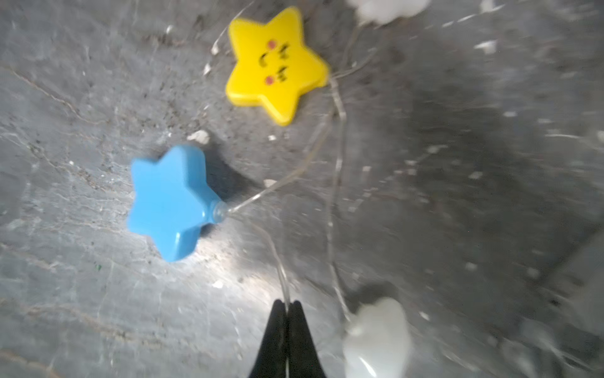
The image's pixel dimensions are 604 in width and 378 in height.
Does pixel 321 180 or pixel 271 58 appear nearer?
pixel 271 58

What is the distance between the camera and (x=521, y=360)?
0.535 ft

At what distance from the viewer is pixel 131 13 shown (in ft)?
0.40

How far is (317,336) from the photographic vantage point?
149mm

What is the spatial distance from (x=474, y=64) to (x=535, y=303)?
17.2 centimetres

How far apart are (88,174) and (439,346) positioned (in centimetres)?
26.4

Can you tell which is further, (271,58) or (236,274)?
(236,274)

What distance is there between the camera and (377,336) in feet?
0.50

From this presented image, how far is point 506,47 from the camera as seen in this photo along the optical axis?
14.2 cm

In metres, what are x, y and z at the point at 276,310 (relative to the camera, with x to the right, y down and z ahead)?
(-0.006, 0.045, 0.084)

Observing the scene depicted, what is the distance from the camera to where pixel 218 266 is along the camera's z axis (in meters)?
0.14

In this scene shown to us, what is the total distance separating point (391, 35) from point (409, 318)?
0.18 metres

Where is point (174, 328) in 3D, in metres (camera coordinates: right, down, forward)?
(-0.078, 0.086, 0.140)

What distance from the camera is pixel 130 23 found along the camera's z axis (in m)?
0.12

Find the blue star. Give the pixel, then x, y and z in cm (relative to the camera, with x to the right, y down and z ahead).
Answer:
[170,203], at (-6.5, 0.7, 11.5)

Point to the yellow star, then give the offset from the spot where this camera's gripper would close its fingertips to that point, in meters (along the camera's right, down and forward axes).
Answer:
(278, 66), offset (-0.008, -0.116, 0.024)

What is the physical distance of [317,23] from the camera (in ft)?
0.43

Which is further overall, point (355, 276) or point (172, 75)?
point (355, 276)

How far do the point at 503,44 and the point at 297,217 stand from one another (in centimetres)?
17.6
